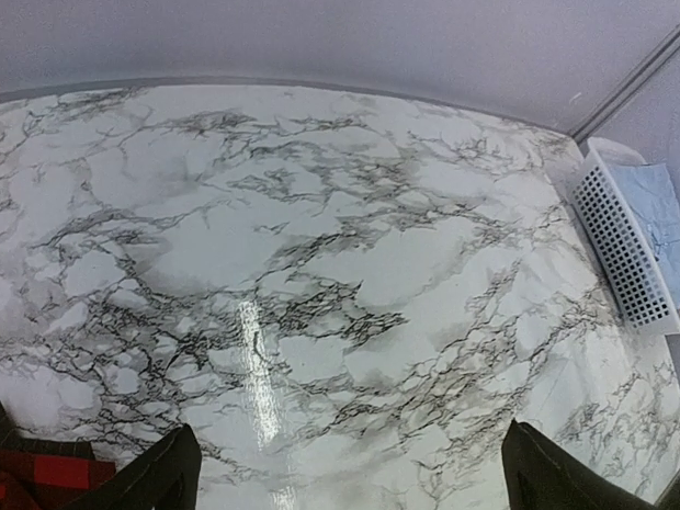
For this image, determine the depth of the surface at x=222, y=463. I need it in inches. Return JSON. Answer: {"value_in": 9.5}
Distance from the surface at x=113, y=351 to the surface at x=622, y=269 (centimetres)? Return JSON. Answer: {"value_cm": 64.2}
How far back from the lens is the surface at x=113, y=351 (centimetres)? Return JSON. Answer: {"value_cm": 25.2}
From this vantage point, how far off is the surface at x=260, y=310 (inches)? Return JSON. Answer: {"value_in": 12.1}
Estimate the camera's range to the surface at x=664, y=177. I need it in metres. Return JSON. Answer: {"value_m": 0.504}
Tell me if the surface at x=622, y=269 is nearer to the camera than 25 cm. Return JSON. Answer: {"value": false}
